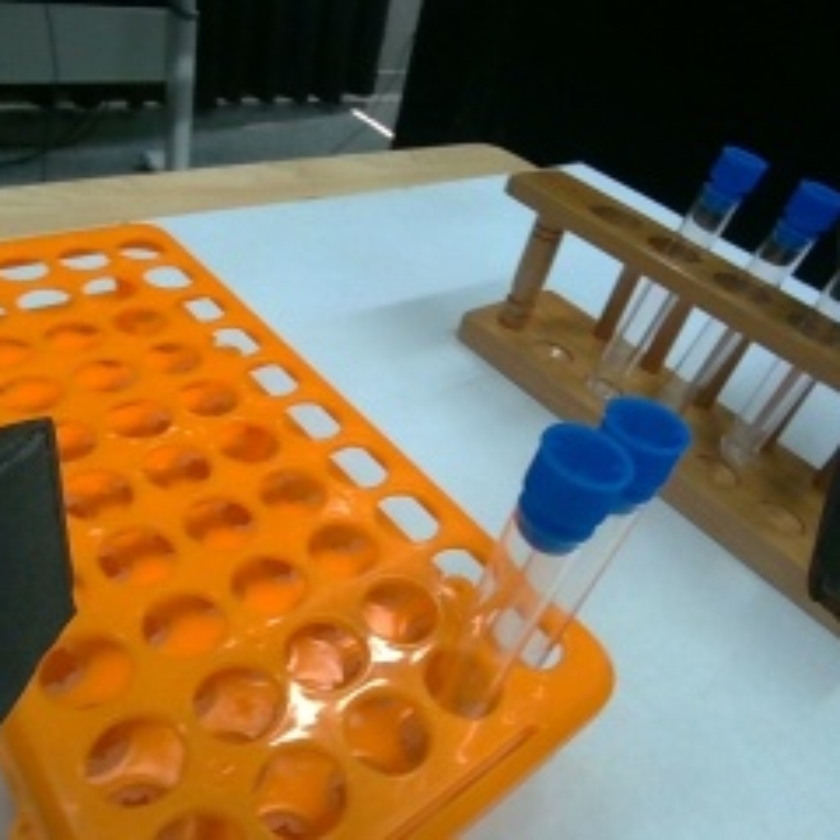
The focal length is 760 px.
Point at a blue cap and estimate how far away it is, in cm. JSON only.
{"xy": [582, 470], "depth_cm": 12.9}
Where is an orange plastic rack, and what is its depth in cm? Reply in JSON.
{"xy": [229, 715], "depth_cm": 15.8}
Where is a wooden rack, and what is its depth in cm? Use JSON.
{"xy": [757, 502], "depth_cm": 30.0}
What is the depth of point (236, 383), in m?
0.237
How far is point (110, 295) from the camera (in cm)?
27.5
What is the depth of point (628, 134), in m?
1.223
